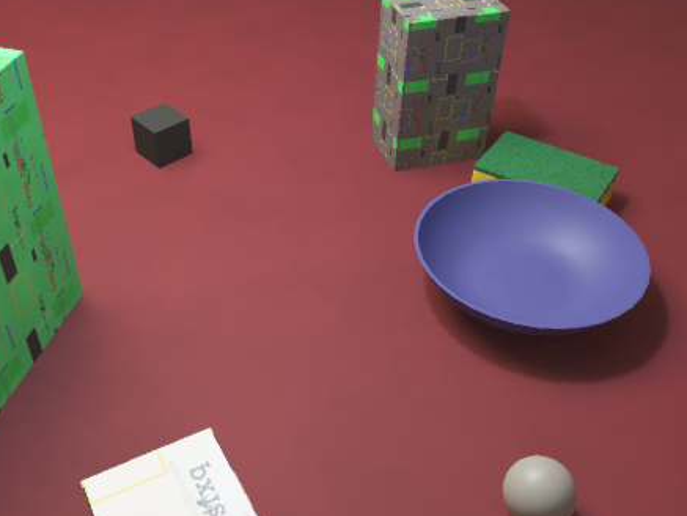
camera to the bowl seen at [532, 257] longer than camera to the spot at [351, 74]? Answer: no
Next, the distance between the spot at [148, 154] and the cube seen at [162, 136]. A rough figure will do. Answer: 3 cm
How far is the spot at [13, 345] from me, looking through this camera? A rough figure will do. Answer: 52 cm
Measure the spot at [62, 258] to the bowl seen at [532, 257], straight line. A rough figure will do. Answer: 38 cm
